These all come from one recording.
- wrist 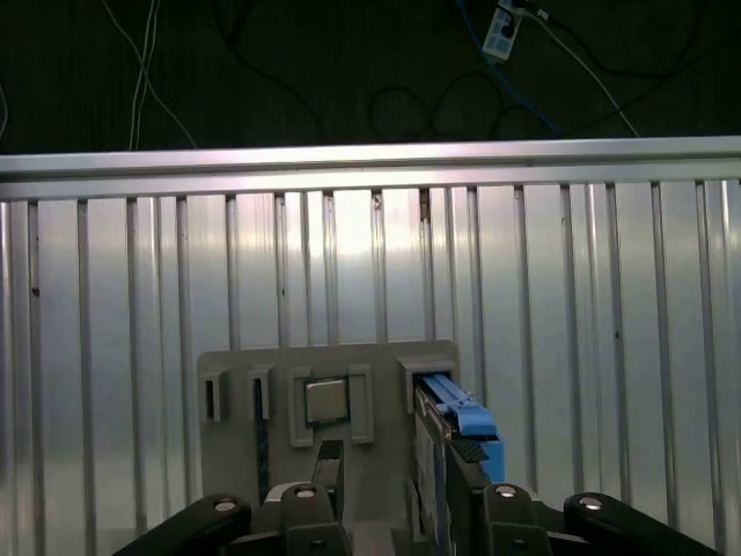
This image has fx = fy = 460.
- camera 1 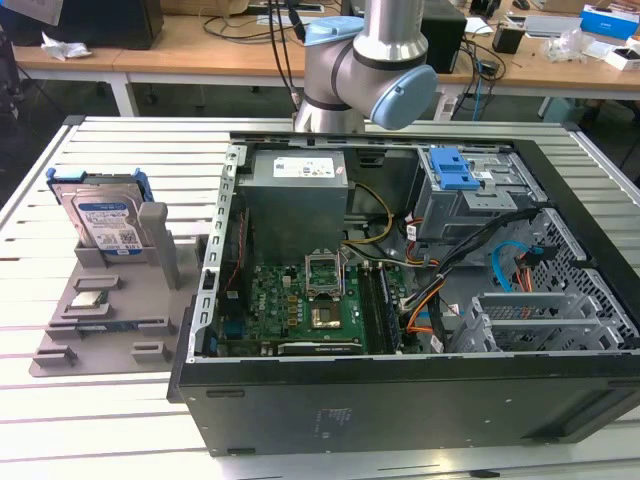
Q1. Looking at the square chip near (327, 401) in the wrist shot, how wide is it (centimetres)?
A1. 3.2

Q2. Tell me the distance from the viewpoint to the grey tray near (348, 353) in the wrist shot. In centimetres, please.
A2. 36.8

